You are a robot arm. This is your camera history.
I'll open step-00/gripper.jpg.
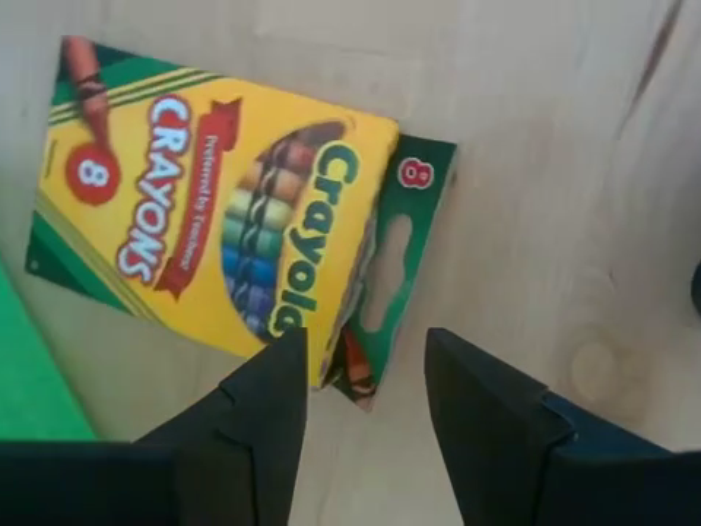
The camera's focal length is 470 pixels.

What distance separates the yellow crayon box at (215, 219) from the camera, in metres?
0.124 meters
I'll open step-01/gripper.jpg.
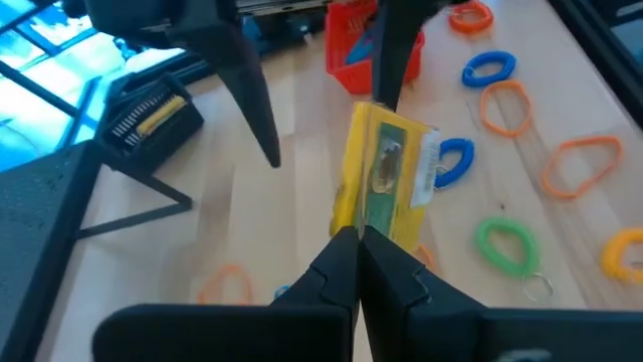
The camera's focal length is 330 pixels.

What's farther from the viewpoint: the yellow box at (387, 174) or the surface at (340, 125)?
the surface at (340, 125)
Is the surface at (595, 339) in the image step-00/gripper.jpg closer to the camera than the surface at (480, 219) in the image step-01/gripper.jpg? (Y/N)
Y
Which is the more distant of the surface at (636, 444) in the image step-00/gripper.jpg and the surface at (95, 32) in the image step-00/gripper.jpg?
the surface at (95, 32) in the image step-00/gripper.jpg
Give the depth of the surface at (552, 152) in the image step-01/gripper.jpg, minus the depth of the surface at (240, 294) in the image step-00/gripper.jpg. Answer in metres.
0.172 meters
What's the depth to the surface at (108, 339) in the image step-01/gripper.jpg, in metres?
0.036 meters
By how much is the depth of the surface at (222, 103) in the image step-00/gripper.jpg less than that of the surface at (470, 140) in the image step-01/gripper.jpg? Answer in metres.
0.202 meters
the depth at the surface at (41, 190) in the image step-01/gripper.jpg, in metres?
0.307 meters
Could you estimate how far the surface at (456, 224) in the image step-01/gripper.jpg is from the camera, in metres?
0.300 meters
